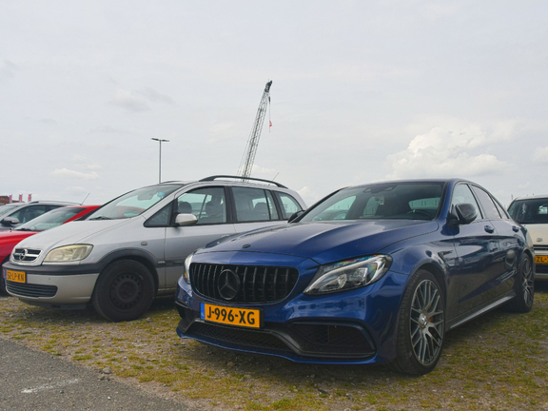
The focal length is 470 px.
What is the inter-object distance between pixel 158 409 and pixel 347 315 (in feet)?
4.16

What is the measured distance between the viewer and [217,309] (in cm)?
339

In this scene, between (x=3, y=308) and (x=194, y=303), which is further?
(x=3, y=308)

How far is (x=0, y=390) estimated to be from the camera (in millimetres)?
3165

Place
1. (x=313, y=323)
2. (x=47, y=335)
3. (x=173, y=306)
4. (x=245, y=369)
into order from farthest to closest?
(x=173, y=306) > (x=47, y=335) > (x=245, y=369) > (x=313, y=323)

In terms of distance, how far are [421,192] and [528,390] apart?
6.35 feet

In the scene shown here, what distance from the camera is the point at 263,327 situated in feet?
10.3

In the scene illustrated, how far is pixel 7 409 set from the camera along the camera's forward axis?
112 inches

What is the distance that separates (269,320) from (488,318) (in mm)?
3239

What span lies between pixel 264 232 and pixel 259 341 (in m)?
1.03

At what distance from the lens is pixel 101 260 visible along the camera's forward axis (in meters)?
5.10

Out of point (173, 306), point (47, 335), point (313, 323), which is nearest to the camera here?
point (313, 323)

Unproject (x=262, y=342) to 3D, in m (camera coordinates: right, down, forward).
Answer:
(-0.08, 0.94, 3.23)

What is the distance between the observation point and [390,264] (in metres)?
3.14

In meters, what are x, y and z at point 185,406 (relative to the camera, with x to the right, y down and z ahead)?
(-0.54, 1.21, 2.85)

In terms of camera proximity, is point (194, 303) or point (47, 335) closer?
point (194, 303)

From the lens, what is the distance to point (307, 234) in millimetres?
3650

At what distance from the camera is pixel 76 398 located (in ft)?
9.89

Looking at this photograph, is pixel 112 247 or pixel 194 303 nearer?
pixel 194 303

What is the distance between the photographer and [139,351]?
13.4 ft

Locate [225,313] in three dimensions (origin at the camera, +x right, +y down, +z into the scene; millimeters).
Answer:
(-345, 761, 3326)

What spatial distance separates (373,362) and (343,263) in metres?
0.65

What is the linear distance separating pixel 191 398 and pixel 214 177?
3.96 meters
